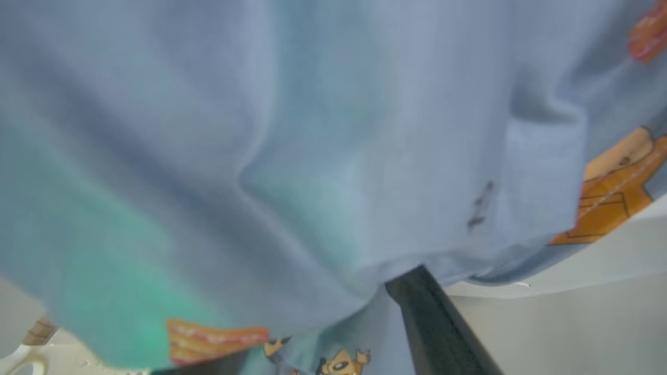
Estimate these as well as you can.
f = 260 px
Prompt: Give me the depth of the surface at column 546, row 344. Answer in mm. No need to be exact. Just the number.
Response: 351

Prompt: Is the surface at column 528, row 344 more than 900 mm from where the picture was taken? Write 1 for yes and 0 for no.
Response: 0

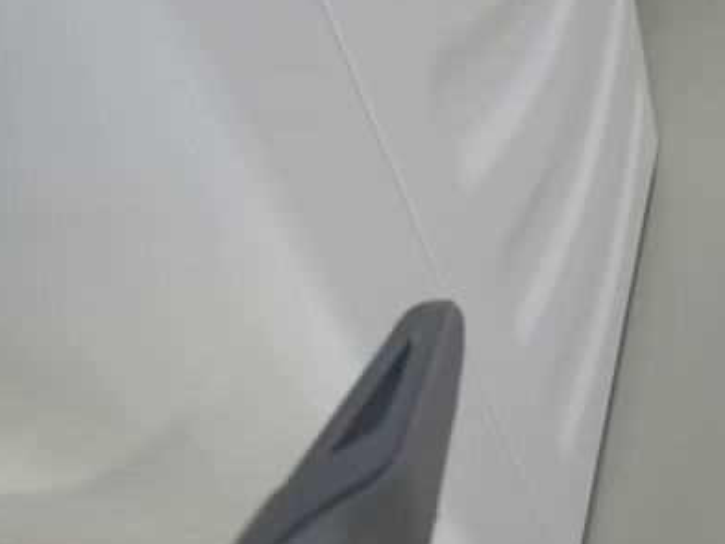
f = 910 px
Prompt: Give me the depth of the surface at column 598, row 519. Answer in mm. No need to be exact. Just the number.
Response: 492

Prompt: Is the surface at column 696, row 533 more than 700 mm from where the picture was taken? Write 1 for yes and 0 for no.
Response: 0

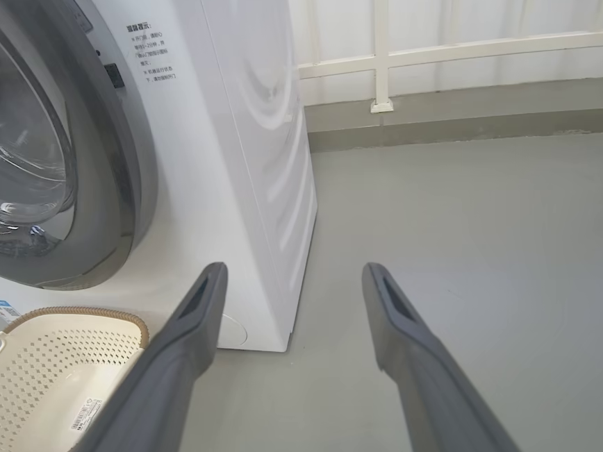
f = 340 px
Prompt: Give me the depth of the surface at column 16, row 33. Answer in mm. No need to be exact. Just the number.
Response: 229

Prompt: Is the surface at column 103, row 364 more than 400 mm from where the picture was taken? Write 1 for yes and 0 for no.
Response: 1

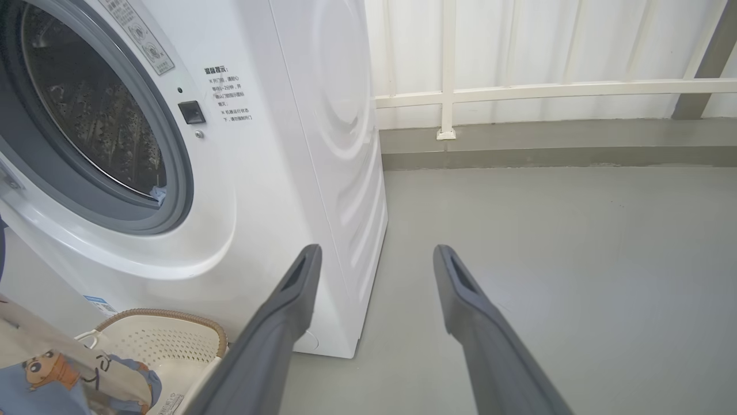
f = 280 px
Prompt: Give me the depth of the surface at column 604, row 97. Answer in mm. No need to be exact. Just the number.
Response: 962

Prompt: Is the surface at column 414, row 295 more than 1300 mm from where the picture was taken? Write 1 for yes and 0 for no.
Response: 0

